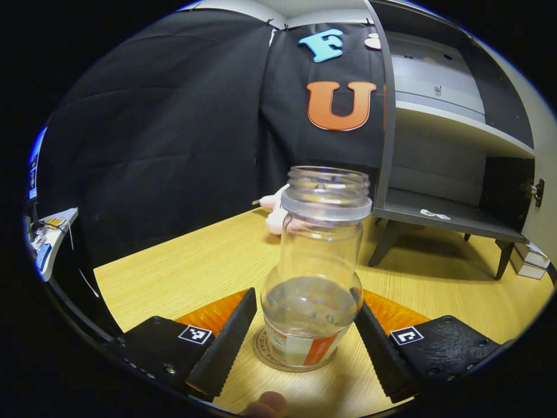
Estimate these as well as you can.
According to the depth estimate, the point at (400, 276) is 9 in from the camera.
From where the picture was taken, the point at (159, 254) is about 11 in away.
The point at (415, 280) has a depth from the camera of 9 in.
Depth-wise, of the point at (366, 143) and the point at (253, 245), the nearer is the point at (253, 245).
